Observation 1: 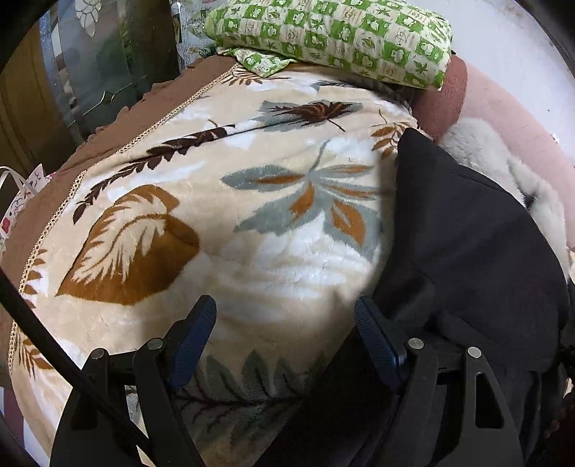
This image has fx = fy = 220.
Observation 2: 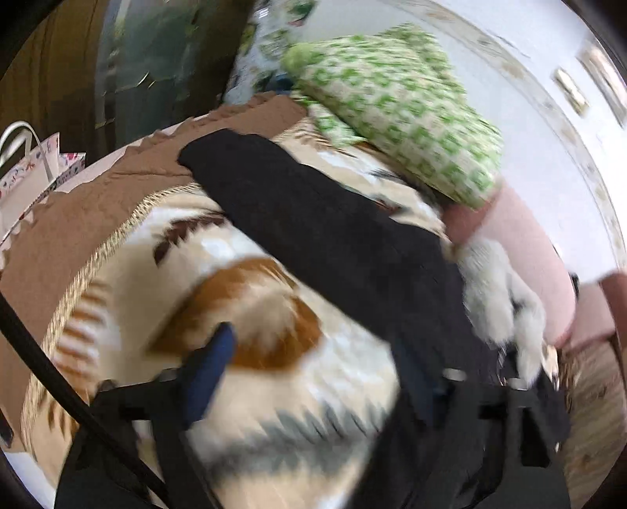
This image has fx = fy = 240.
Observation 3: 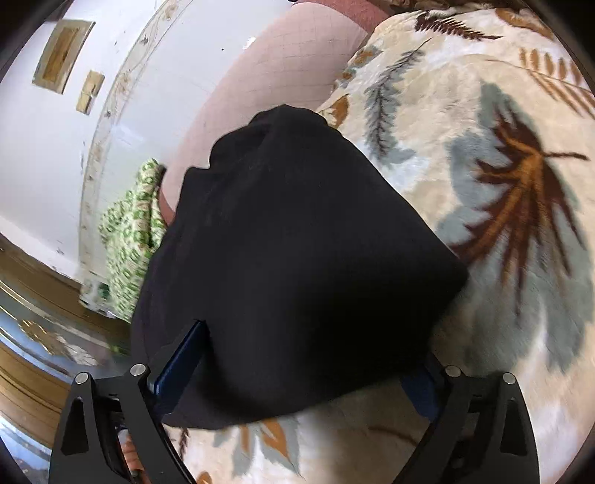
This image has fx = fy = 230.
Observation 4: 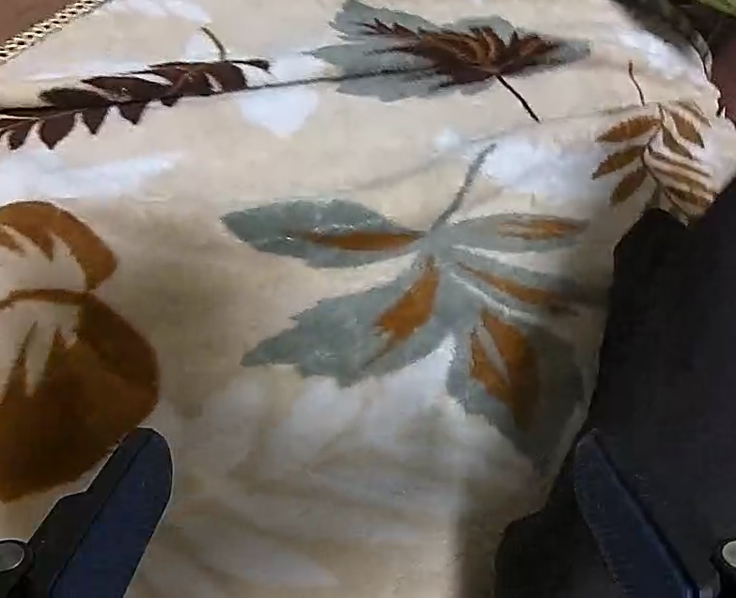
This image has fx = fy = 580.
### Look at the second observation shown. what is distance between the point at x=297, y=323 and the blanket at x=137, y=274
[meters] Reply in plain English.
That's roughly 0.153 meters.

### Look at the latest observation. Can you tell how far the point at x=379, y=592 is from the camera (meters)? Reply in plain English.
Somewhere near 0.154 meters.

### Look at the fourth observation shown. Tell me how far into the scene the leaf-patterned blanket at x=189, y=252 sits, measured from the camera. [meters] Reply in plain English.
Its depth is about 0.207 meters.

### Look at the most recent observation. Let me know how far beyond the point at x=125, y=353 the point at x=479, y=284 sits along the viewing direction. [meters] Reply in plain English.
Looks like 0.056 meters.

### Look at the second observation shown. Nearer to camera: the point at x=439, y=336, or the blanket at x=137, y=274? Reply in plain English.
It's the blanket at x=137, y=274.

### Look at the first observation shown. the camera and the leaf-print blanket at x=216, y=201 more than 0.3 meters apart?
no

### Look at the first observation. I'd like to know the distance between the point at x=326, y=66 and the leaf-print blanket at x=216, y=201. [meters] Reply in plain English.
I get 0.371 meters.

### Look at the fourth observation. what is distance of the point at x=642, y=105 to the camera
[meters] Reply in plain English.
Maybe 0.321 meters.

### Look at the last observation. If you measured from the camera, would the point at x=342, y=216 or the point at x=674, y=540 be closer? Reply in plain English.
The point at x=674, y=540 sits closer.

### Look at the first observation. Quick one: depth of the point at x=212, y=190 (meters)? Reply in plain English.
I'd estimate 0.188 meters.

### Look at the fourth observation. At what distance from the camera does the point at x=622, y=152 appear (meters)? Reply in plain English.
Roughly 0.298 meters.

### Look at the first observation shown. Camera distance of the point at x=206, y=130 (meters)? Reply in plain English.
0.237 meters from the camera.

